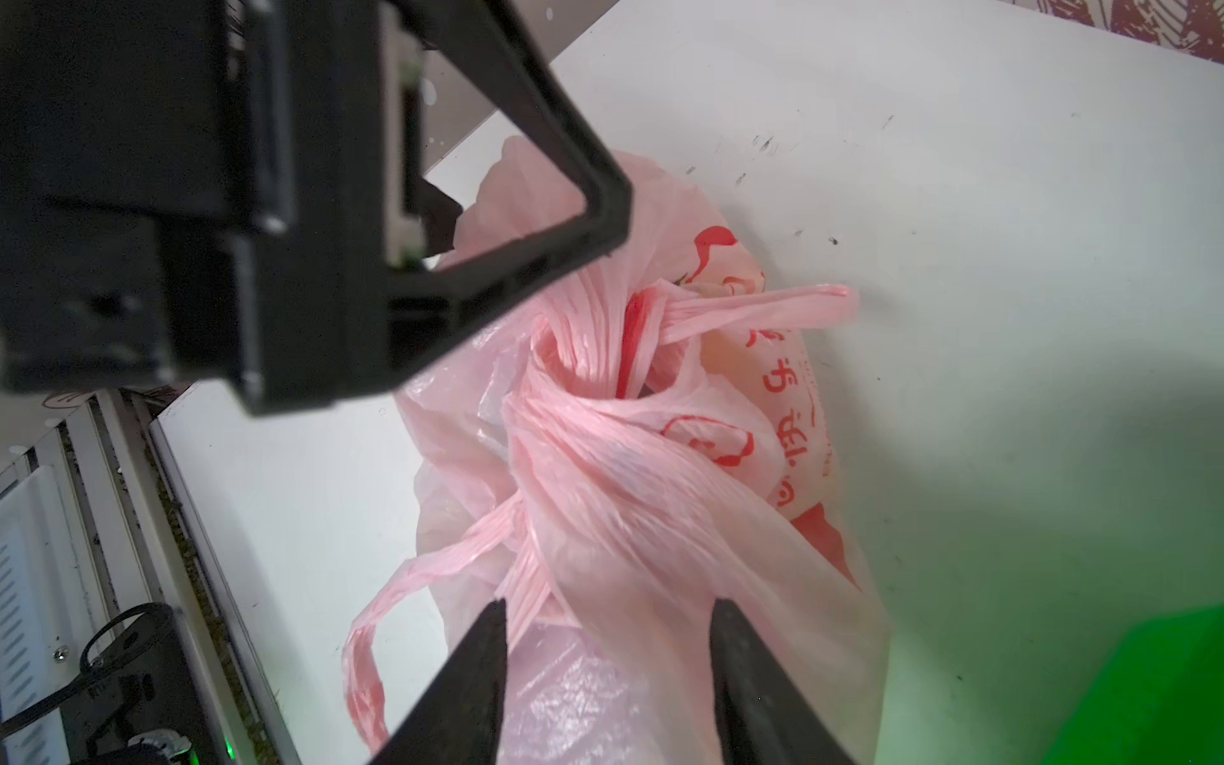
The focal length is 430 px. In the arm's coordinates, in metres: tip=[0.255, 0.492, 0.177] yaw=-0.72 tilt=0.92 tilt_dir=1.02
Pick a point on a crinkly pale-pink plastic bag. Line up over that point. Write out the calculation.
Crinkly pale-pink plastic bag: pixel (626, 479)
Going straight down, the gripper lands at: (672, 606)
Gap right in the image ~ 0.002 m
Gap up in the image ~ 0.032 m
Image right, in the arm's axes = (cos(yaw), sin(yaw)) = (cos(-0.72), sin(-0.72)) = (0.752, -0.659)
Image up, in the arm's axes = (-sin(yaw), cos(yaw)) = (0.659, 0.752)
Move = gap right * image right + gap up * image up = 0.002 * (0.752, -0.659) + 0.032 * (0.659, 0.752) = (0.023, 0.023) m
New position = tip + move = (0.255, 0.492) + (0.023, 0.023) = (0.278, 0.515) m
Length of the move = sqrt(0.023**2 + 0.023**2) = 0.033 m
Lined up already (within 0.02 m)? 0.033 >= 0.02, so no
